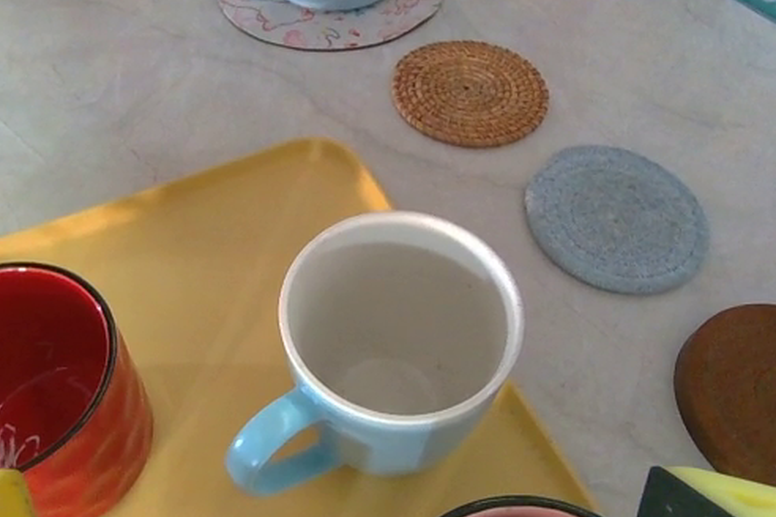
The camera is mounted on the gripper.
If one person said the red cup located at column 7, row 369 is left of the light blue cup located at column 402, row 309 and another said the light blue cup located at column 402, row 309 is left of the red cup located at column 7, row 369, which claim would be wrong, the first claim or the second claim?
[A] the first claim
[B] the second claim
[B]
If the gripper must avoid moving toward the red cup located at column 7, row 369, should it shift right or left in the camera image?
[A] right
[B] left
[A]
